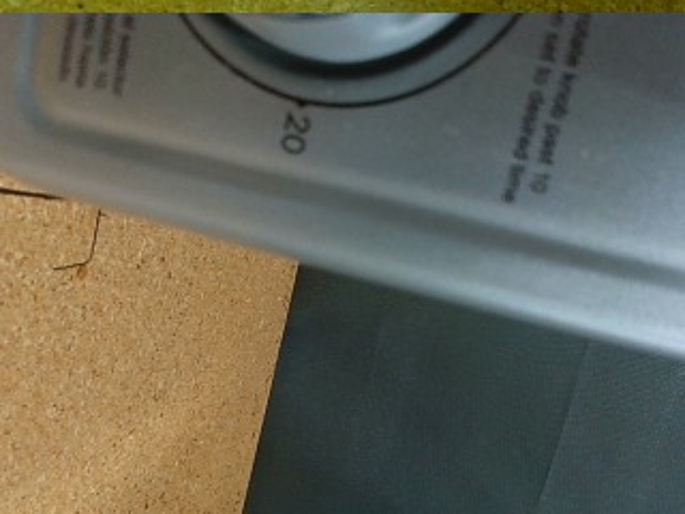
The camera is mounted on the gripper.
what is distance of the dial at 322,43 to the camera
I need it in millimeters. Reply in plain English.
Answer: Relative to the camera, the dial at 322,43 sits at a depth of 68 millimeters.
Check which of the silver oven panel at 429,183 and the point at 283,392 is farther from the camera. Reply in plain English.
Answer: Of the two, the silver oven panel at 429,183 and the point at 283,392, the farther is the point at 283,392.
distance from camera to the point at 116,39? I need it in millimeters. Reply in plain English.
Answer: The z-distance from the camera to the point at 116,39 is 73 millimeters.
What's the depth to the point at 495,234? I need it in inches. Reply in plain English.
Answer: The estimated depth of the point at 495,234 from the camera is 2.7 inches.
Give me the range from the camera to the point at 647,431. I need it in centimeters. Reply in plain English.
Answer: The point at 647,431 is at a depth of 39.4 centimeters.
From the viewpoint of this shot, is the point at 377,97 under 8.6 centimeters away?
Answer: yes
